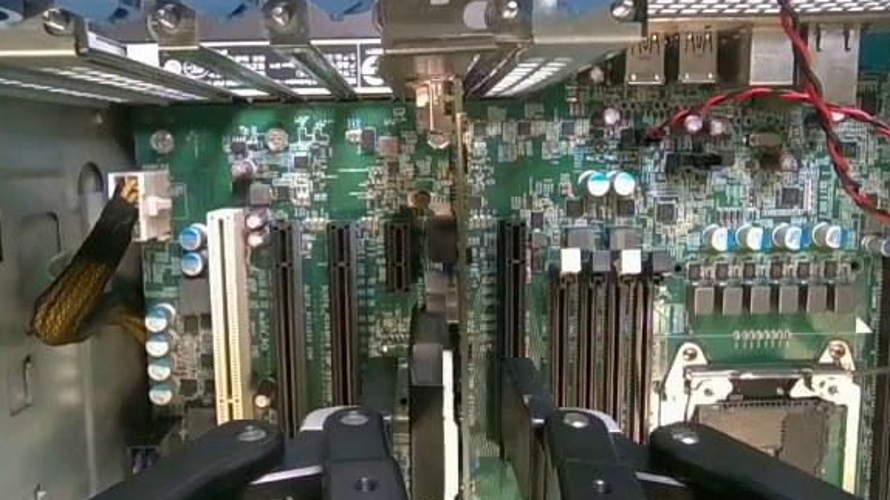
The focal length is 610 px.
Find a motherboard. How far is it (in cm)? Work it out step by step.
Location: (689, 271)
Opposite edges: (150, 338), (884, 270)
Apparent span = sqrt((884 - 150)^2 + (338 - 270)^2) = 737 px
Actual span: about 27.2 cm
Depth = focal length * actual span / apparent span = 610 * 27.2 / 737 = 22.5 cm
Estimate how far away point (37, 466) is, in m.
0.17
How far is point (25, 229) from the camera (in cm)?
17.0
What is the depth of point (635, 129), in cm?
20.7
